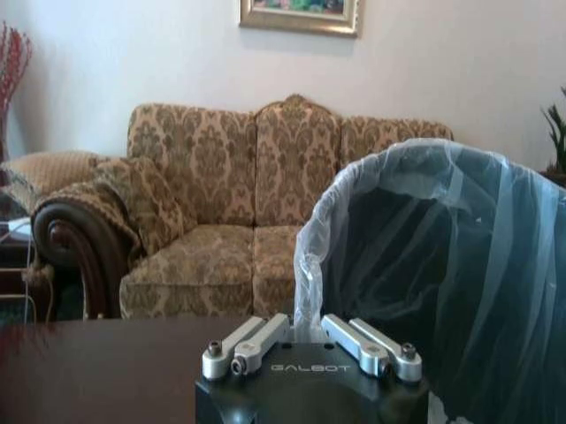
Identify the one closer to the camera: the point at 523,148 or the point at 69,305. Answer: The point at 69,305, I think.
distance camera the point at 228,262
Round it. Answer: It's about 4 feet away.
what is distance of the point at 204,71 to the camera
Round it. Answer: Depth: 6 feet.
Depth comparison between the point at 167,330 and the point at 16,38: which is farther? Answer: the point at 16,38
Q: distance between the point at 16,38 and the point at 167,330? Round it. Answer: Just about 6 feet.
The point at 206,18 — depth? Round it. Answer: 6 feet, roughly.
